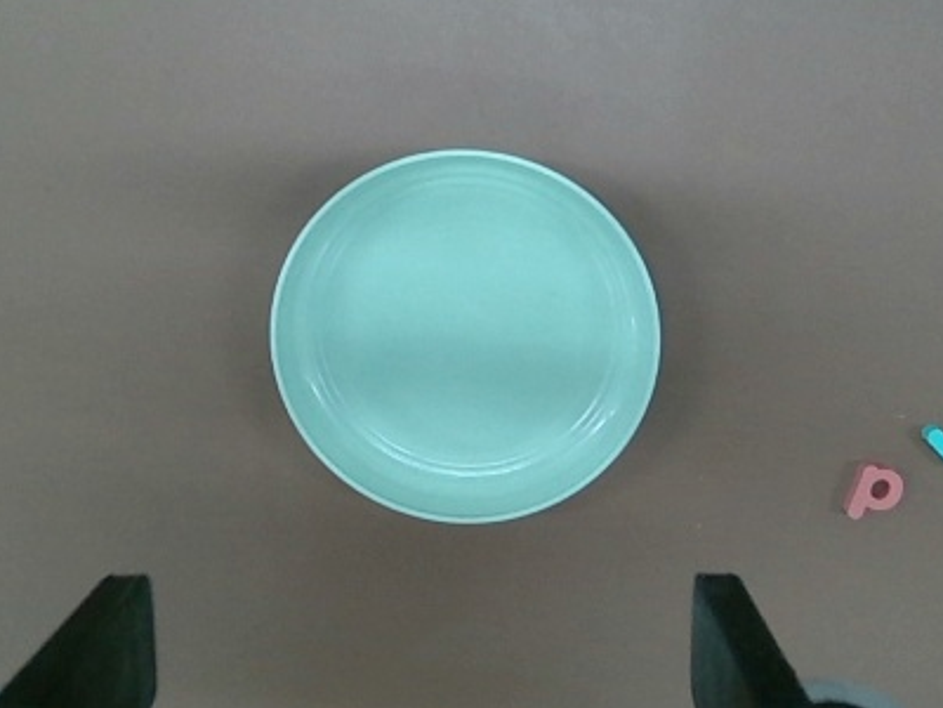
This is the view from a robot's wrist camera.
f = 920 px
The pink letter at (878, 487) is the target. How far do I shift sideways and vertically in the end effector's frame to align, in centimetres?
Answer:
right: 22.6 centimeters and down: 9.7 centimeters
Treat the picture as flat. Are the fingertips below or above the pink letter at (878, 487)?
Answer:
below
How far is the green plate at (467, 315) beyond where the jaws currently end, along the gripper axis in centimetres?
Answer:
31.9 centimeters
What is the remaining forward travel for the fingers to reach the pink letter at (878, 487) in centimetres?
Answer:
32.6 centimeters
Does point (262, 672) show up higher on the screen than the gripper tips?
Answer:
no
